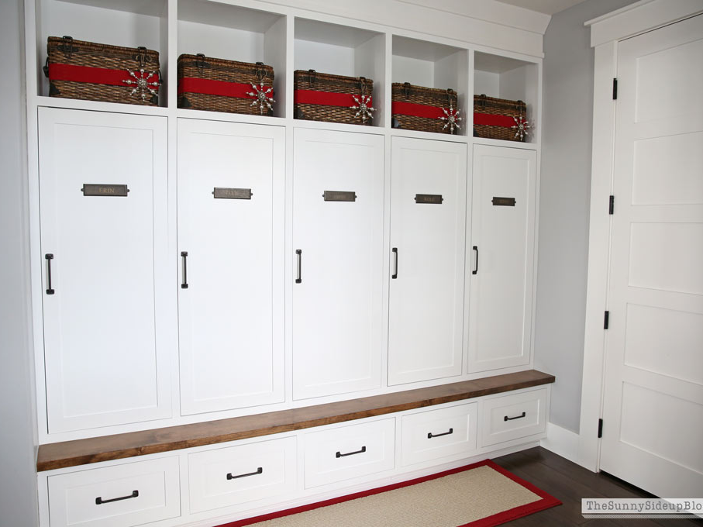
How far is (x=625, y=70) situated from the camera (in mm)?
2741

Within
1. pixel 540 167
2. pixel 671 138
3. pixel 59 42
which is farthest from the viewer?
pixel 540 167

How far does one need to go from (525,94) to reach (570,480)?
2.36m

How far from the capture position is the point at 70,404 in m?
2.15

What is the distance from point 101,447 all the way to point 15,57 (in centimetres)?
153

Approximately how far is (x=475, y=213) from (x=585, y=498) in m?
1.65

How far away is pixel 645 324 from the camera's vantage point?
2.68m

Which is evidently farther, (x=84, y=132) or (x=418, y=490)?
(x=418, y=490)

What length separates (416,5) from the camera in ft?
9.03

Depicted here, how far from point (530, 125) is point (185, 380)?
8.43 ft

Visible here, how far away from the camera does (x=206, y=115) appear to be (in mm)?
2307

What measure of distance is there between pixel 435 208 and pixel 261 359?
1280 millimetres

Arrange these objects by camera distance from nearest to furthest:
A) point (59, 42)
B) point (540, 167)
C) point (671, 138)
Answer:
point (59, 42)
point (671, 138)
point (540, 167)

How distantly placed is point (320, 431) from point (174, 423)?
2.27ft

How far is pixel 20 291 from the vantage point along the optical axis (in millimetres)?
1826

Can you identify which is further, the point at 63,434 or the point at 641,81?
the point at 641,81

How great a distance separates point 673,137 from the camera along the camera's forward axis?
2.52m

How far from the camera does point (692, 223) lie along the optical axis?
2444mm

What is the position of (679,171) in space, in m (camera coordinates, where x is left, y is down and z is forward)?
(-1.61, -0.45, 2.50)

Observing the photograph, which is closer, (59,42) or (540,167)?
(59,42)

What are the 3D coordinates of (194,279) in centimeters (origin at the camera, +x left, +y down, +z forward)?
(73, 7, 232)

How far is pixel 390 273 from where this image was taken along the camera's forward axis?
2.78 m

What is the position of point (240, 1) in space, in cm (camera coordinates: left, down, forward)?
(51, -121, 233)
